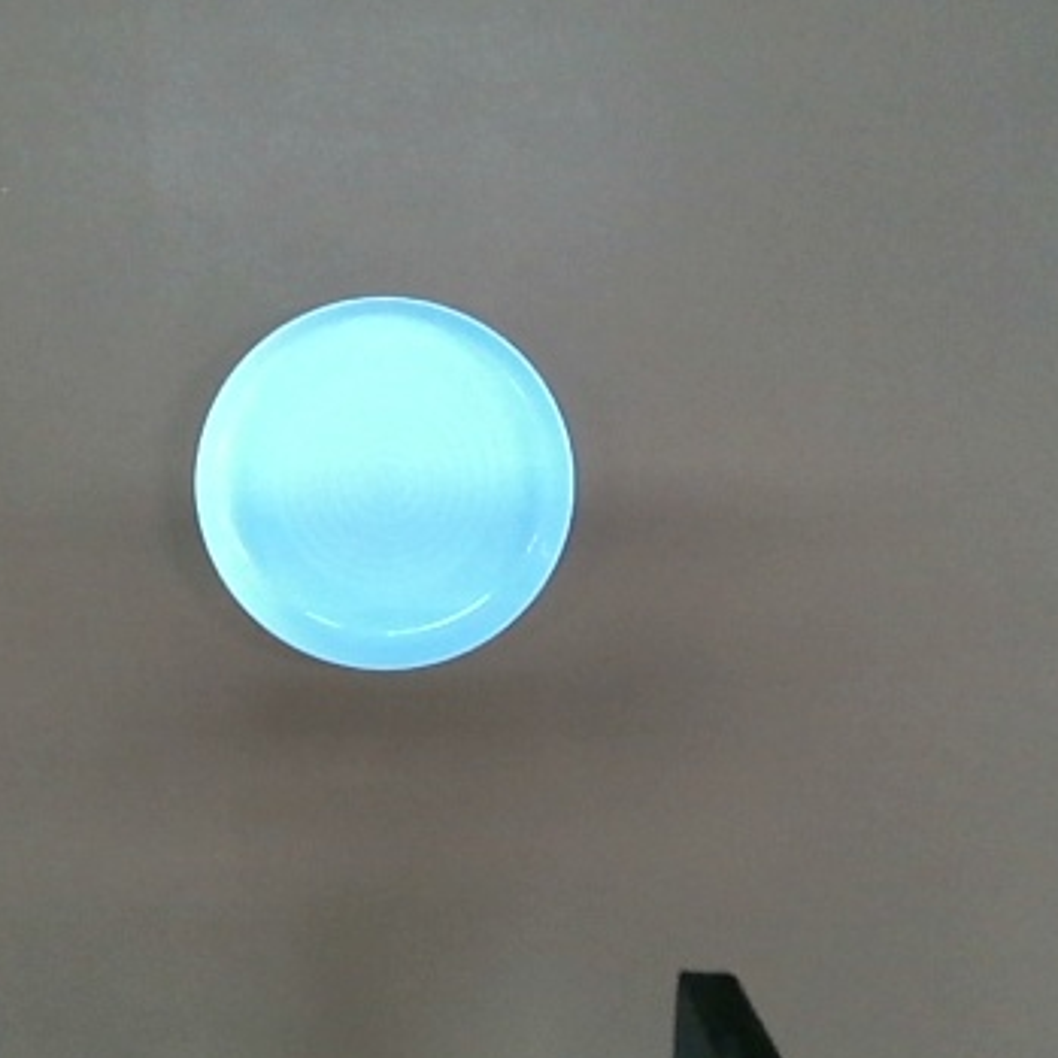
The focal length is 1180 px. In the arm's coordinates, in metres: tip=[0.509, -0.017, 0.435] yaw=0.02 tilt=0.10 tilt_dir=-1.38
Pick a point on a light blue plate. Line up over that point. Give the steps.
Light blue plate: at (383, 453)
Going straight down, the gripper lands at: (374, 503)
Offset right in the image ≈ 0.004 m
Offset up in the image ≈ 0.025 m
Image right, in the arm's axes = (cos(yaw), sin(yaw)) = (cos(0.02), sin(0.02)) = (1.000, 0.020)
Image up, in the arm's axes = (-sin(yaw), cos(yaw)) = (-0.020, 1.000)
Move = offset right × image right + offset up × image up = 0.004 × (1.000, 0.020) + 0.025 × (-0.020, 1.000) = (0.004, 0.025) m
Target = tip + move = (0.509, -0.017) + (0.004, 0.025) = (0.513, 0.008) m
Length of the move = √(0.004² + 0.025²) = 0.025 m
Lined up before moving (within 0.02 m)? 0.025 ≥ 0.02, so no
